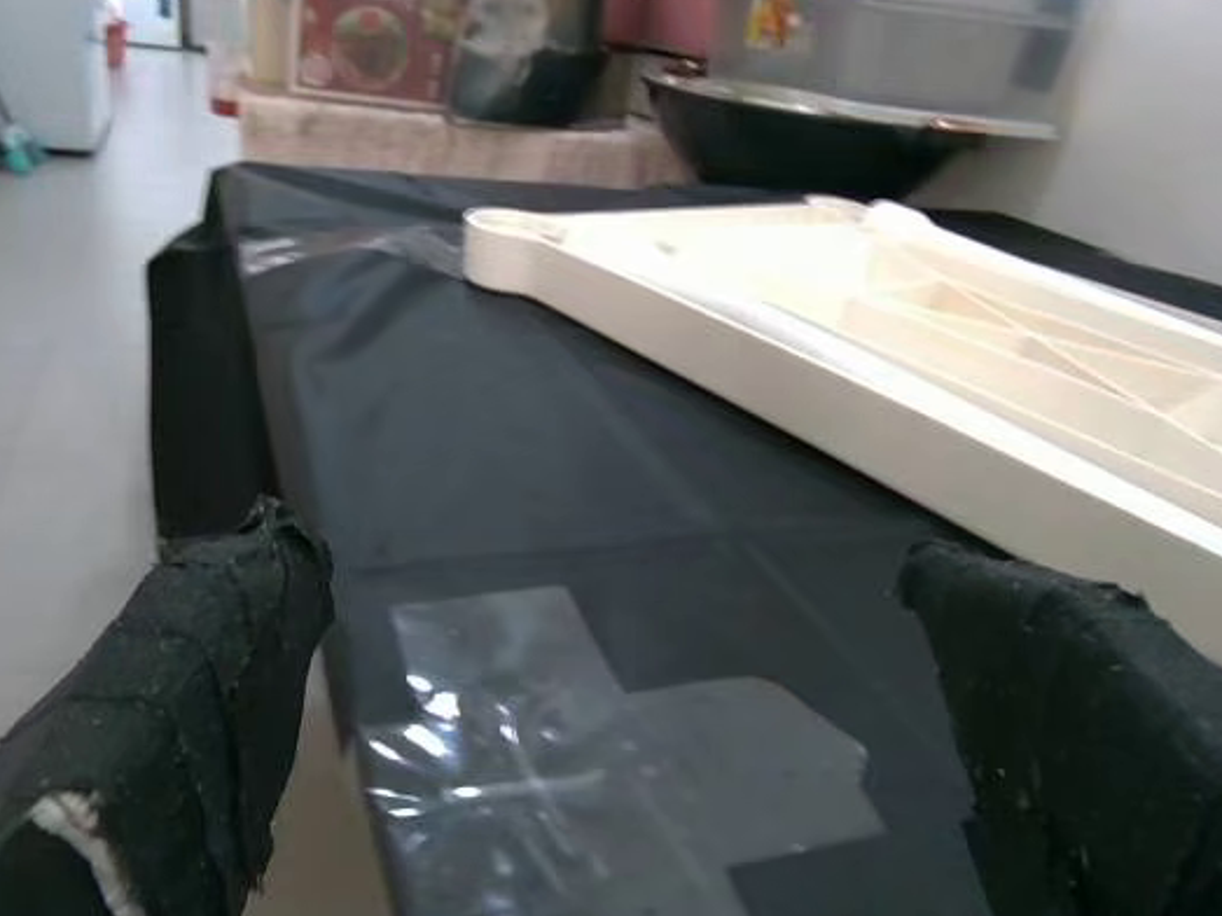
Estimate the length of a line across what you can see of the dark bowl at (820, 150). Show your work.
Real size ≈ 27.1 cm
Endpoints: (659, 120), (932, 171)
Size in the image = √((932 - 659)² + (171 - 120)²) = 278 px
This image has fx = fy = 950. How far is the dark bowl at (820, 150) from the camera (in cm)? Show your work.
Depth = focal length × real size / size in the image = 950 × 27.1 / 278 = 92.6 cm
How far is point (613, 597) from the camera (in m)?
0.29
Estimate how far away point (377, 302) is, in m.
0.48
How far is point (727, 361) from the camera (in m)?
0.42
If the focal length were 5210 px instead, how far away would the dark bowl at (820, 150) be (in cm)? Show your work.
Depth = focal length × real size / size in the image = 5210 × 27.1 / 278 = 507.9 cm
